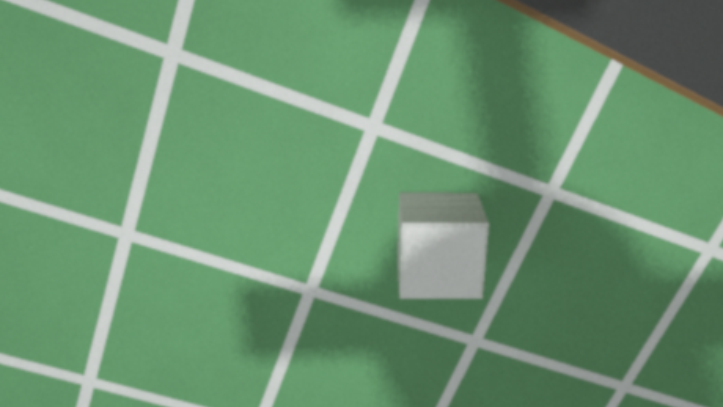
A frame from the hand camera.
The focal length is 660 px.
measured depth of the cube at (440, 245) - 6.3 inches
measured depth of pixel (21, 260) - 7.3 inches
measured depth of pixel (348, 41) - 6.4 inches
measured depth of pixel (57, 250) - 7.3 inches
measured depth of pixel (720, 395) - 7.9 inches
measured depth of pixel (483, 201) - 7.0 inches
